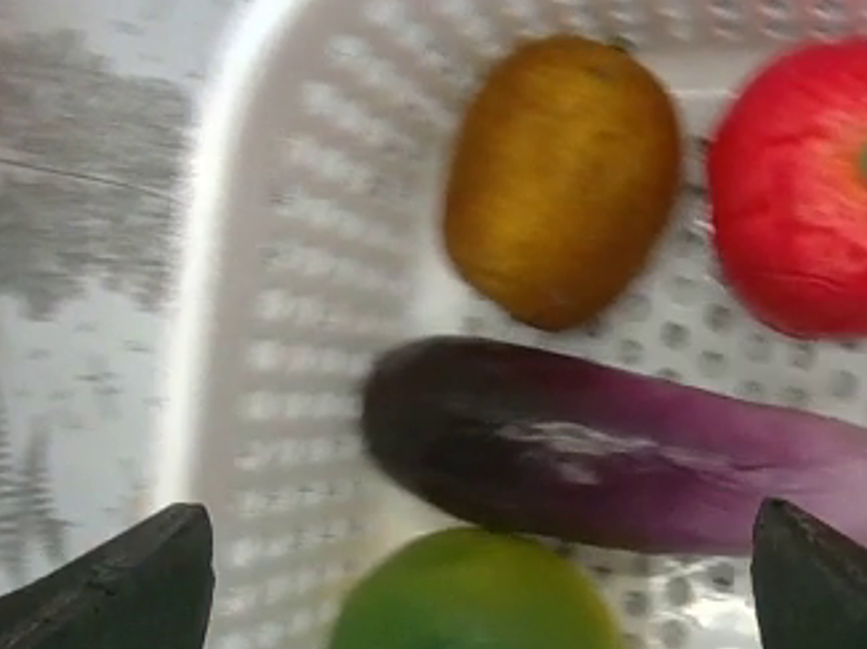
Q1. To head to the white basket at x=264, y=280, should the red apple move down or up in the image?
A1. down

Q2. Please indicate whether the purple eggplant is to the left or right of the robot's gripper in the image.
A2. right

Q3. Looking at this wrist camera image, in which direction, left or right, would the white basket at x=264, y=280 have to be shifted to sit in line with the gripper?
A3. right

